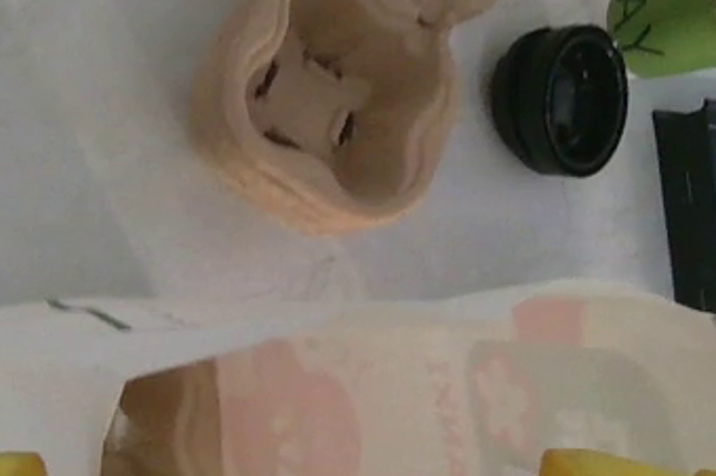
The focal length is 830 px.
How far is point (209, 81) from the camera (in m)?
0.335
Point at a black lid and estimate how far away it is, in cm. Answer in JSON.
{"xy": [565, 100], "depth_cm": 50.1}
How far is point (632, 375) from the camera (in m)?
0.161
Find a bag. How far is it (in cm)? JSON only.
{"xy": [340, 451], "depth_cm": 26.0}
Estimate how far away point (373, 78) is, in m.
0.394
